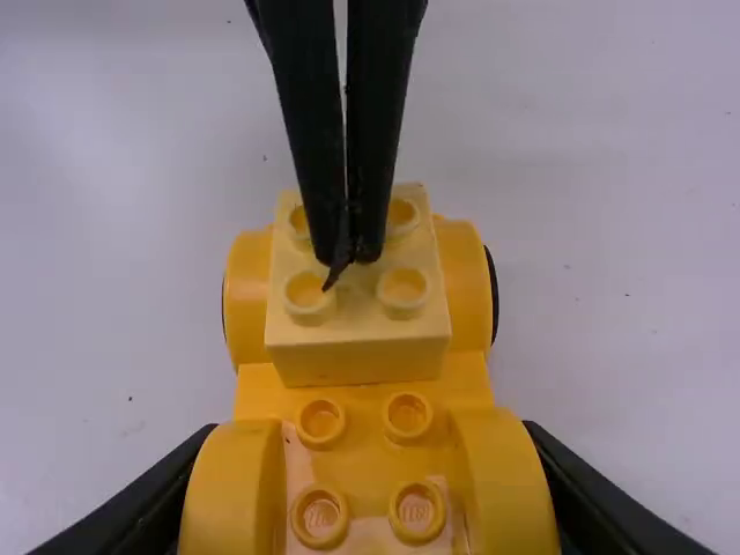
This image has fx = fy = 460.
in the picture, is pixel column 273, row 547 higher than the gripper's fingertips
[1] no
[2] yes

[1]

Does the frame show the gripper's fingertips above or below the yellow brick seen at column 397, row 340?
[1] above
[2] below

[2]

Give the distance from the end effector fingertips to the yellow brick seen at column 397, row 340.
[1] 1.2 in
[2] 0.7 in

[1]

